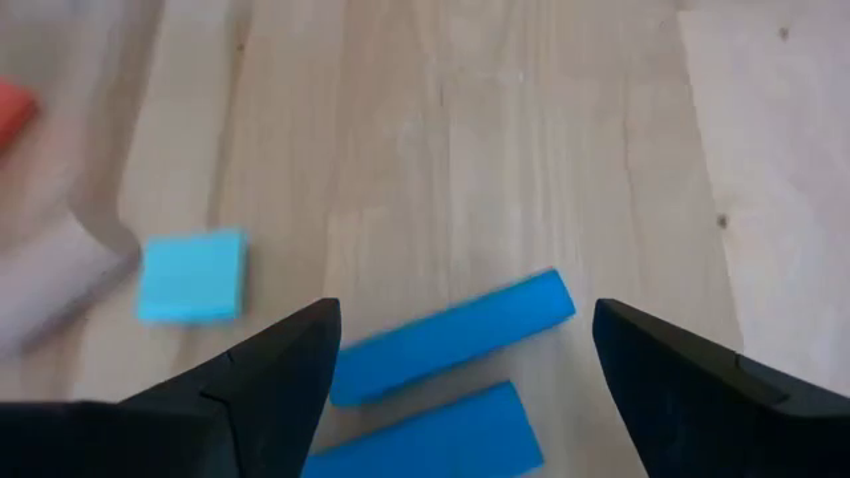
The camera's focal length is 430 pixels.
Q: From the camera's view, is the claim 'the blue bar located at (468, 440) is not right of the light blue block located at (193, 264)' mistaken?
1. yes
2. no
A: 1
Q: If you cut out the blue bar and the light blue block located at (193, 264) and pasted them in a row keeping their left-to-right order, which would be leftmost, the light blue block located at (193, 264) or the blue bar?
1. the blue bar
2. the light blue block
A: 2
